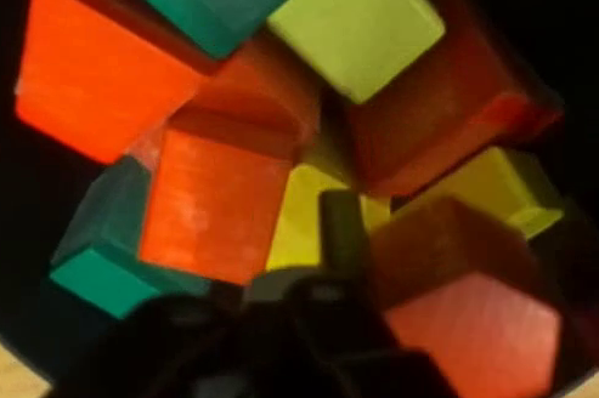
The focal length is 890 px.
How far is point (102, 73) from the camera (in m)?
0.19
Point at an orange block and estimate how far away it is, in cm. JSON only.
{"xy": [214, 215], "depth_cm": 19.2}
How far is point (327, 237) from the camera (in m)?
0.15
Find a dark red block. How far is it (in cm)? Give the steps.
Position in the image: (440, 98)
Edges: (357, 178), (505, 50)
Apparent span = √((505 - 357)² + (178 - 50)²) = 196 px
True span ≈ 4.5 cm
Depth = focal length × true span / apparent span = 890 × 4.5 / 196 = 20.4 cm
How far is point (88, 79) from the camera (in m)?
0.19
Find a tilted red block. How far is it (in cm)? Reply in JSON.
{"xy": [476, 331], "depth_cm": 15.8}
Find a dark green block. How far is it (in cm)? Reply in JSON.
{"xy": [112, 271], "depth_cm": 20.6}
